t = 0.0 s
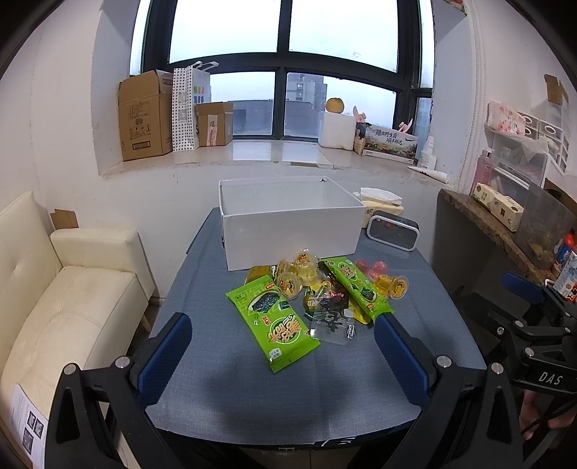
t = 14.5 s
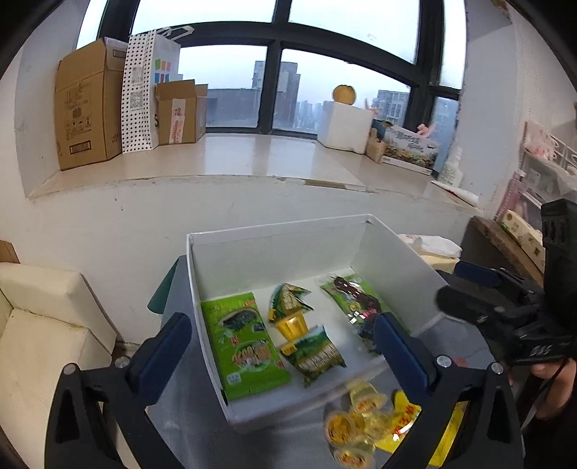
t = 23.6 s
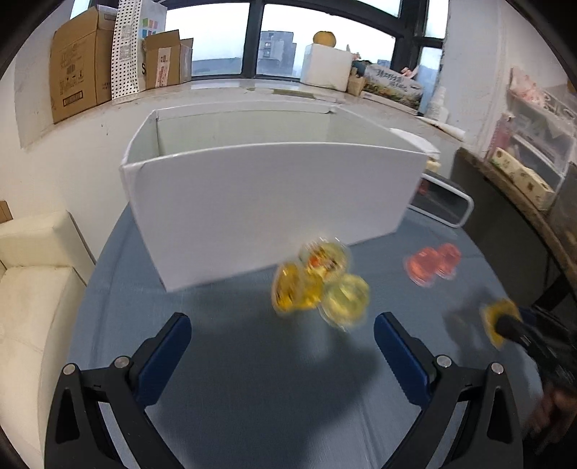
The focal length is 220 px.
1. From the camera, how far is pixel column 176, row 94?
327 mm
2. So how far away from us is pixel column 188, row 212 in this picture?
131 mm
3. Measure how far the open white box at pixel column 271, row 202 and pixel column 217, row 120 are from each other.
201 mm
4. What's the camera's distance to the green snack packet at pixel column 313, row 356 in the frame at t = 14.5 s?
240 mm
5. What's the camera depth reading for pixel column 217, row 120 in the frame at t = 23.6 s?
263 mm
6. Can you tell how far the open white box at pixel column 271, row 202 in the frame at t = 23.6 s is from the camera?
154 mm
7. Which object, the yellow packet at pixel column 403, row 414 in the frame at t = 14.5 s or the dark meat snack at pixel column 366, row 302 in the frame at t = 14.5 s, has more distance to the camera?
The dark meat snack
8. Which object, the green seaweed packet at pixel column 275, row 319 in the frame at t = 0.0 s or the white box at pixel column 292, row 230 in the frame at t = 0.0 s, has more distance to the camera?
The white box
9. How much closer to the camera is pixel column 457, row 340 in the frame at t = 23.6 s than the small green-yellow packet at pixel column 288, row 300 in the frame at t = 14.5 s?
131 mm
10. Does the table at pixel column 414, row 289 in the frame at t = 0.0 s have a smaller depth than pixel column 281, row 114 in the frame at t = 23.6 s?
No
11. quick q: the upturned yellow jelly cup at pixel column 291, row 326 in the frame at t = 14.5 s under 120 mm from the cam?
No
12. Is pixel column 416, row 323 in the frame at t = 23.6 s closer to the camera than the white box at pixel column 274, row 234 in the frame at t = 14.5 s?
Yes
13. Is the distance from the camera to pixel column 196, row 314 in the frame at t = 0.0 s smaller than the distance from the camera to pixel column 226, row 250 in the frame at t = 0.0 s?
Yes
